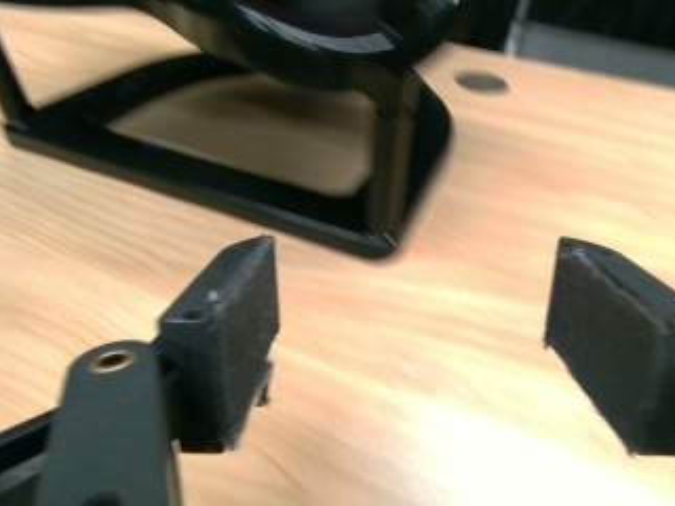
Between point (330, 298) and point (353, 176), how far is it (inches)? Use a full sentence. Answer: A straight line from point (353, 176) to point (330, 298) would be 4.1 inches long.
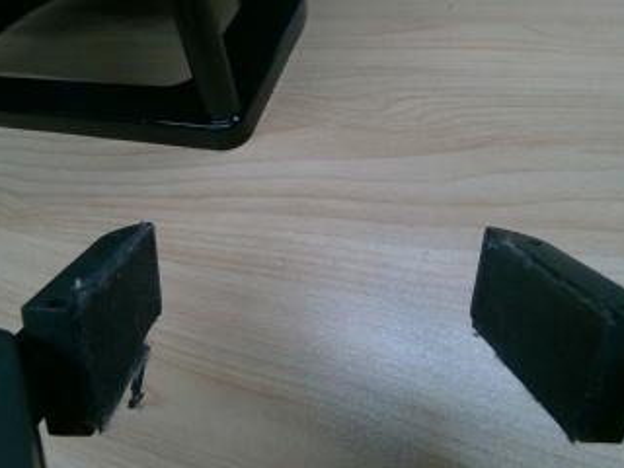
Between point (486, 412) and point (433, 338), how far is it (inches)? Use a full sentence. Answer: A straight line from point (433, 338) to point (486, 412) would be 1.0 inches long.
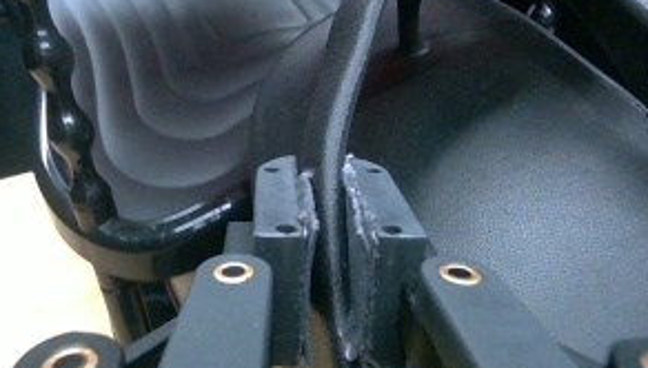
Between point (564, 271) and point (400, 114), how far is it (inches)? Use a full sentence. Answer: A straight line from point (400, 114) to point (564, 271) would be 3.3 inches long.
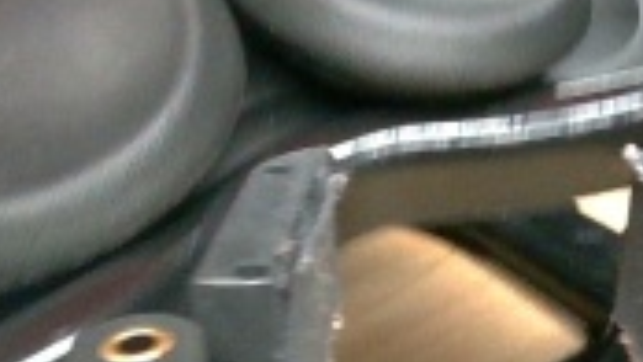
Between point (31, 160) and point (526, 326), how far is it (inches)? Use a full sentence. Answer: A straight line from point (526, 326) to point (31, 160) would be 7.5 inches long.
